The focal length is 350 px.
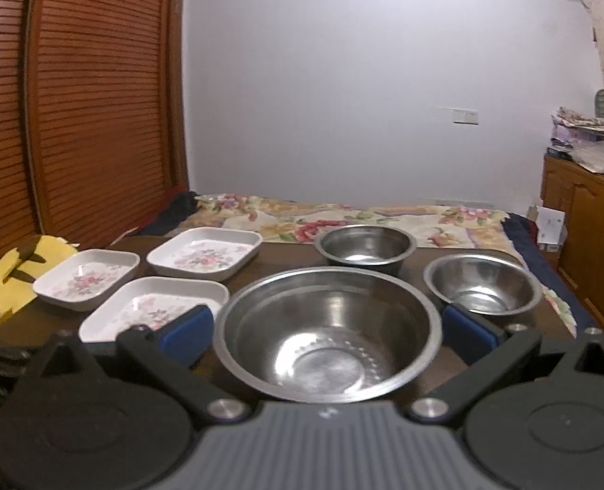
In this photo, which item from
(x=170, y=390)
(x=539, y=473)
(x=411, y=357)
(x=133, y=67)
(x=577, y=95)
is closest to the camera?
(x=539, y=473)

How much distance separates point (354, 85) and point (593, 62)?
167.1cm

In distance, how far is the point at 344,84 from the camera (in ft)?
6.30

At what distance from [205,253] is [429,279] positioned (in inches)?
12.68

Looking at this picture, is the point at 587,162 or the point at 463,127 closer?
the point at 587,162

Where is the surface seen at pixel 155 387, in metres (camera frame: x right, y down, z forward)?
(-0.035, 0.033, 0.071)

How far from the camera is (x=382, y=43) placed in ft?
5.81

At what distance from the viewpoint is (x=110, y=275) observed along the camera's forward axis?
17.50 inches

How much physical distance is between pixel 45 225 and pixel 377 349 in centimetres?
95.5

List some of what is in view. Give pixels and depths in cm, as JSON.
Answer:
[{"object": "large steel bowl", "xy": [328, 335], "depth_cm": 30.4}]

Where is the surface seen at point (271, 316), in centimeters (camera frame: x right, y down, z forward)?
(-2.6, 6.0, 28.9)

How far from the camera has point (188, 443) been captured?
48 mm

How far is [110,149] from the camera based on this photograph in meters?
1.02

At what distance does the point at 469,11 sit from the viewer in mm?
1550

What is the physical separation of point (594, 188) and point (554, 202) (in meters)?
0.49

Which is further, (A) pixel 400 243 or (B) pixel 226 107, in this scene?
(B) pixel 226 107

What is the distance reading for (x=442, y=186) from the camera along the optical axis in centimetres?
201.1

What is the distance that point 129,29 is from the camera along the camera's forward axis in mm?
961
